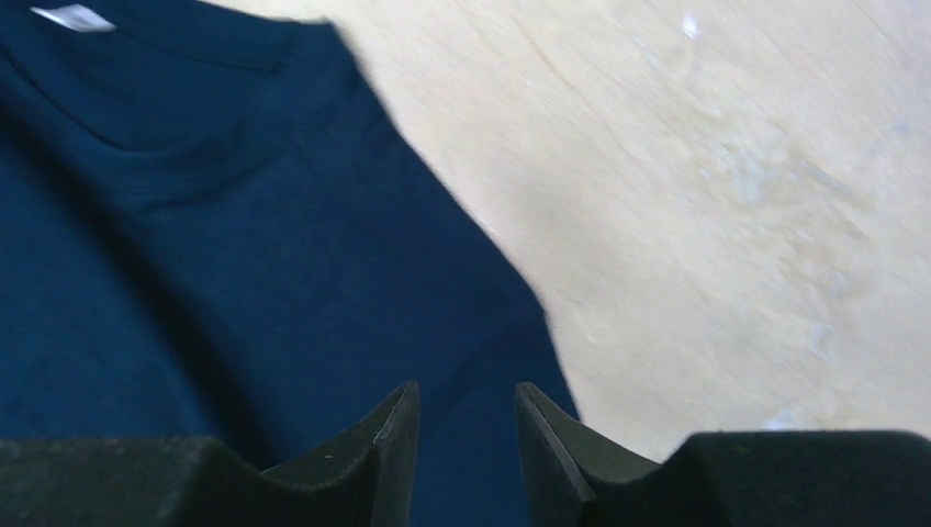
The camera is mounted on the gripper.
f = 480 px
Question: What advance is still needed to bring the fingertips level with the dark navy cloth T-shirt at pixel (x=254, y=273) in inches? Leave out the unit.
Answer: 2.8

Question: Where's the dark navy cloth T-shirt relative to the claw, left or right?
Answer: left

